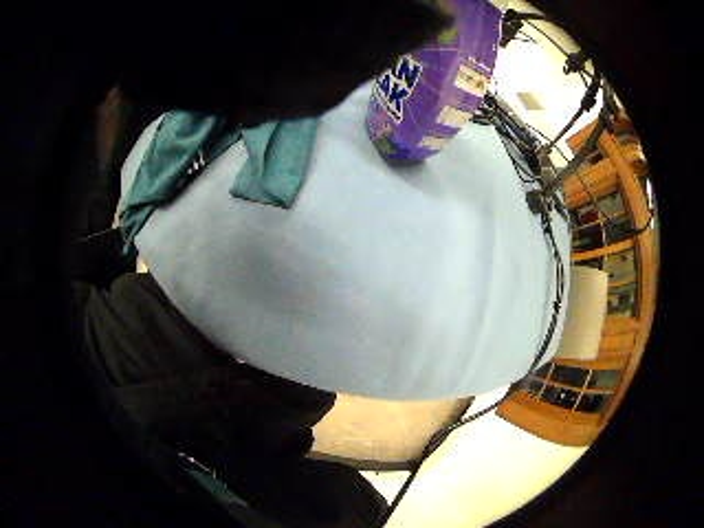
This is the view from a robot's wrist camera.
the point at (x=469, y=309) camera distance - 0.122 meters
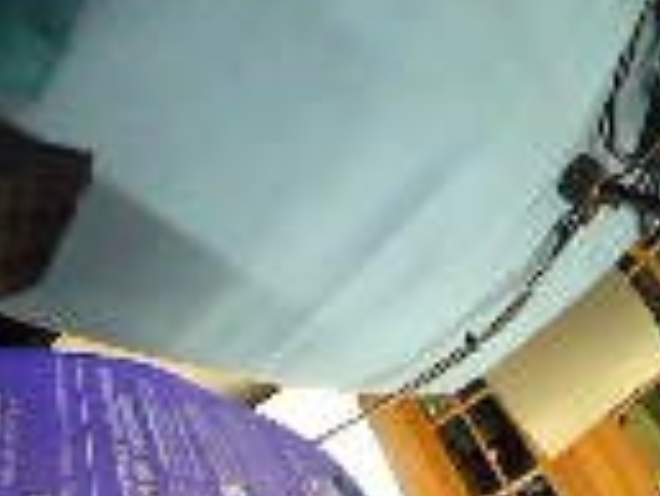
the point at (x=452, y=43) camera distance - 0.151 meters
